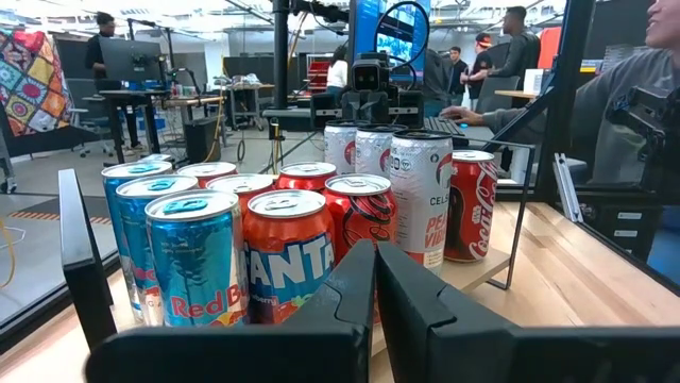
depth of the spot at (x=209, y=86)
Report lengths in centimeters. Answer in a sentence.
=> The spot at (x=209, y=86) lies at roughly 500 cm from the camera.
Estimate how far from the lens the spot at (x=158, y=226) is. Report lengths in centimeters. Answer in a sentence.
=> Looking through the camera, the spot at (x=158, y=226) is about 18 cm away.
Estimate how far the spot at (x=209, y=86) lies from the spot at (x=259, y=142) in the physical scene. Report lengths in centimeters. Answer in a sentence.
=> From the spot at (x=259, y=142) to the spot at (x=209, y=86) it is 106 cm.
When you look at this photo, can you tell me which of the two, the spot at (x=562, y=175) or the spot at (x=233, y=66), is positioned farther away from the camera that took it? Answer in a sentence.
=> Of the pair the spot at (x=562, y=175) and the spot at (x=233, y=66), the one farther out is the spot at (x=233, y=66).
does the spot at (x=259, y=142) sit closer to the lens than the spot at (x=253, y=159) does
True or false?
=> false
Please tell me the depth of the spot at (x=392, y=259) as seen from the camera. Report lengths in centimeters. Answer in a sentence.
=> The distance from the camera to the spot at (x=392, y=259) is 9 cm.
